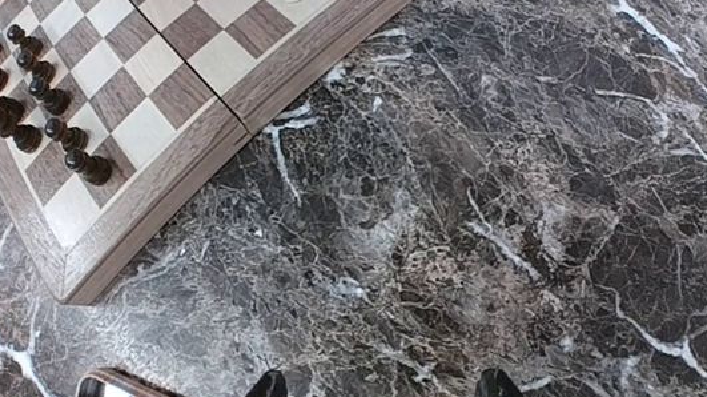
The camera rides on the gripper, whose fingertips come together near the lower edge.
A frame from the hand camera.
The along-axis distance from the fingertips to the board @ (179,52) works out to 0.18 m.
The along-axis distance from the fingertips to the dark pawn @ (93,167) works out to 0.12 m.
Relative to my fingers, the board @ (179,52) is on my left.
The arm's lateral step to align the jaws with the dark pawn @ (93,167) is 0.15 m left.
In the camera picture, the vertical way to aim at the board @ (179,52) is up.
